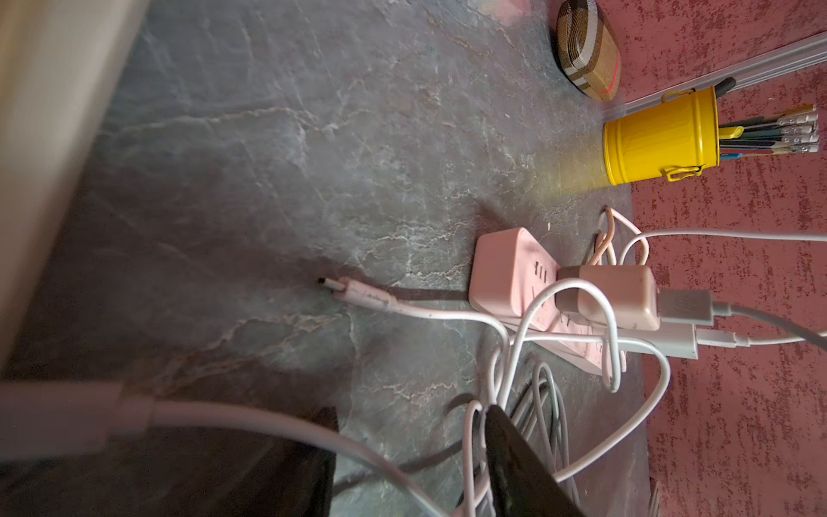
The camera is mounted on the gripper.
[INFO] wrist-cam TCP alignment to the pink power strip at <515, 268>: right by 0.052 meters / up by 0.018 meters
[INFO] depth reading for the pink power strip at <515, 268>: 0.143 meters
